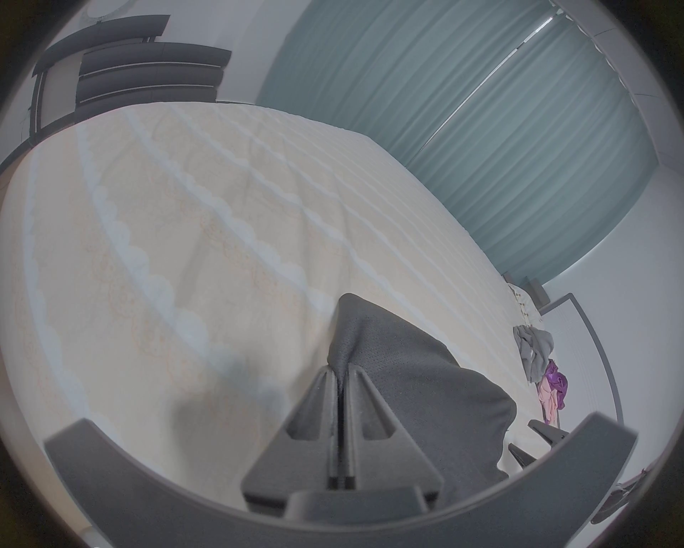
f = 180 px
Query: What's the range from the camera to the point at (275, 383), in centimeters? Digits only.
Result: 9.5
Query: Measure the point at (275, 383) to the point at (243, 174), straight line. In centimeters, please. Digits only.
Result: 20.1
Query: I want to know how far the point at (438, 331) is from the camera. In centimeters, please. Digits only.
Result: 21.7
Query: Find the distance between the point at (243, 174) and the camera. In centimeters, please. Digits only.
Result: 17.3
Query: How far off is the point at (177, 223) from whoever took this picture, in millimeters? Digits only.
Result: 106
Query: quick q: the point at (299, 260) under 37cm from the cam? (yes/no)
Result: Yes
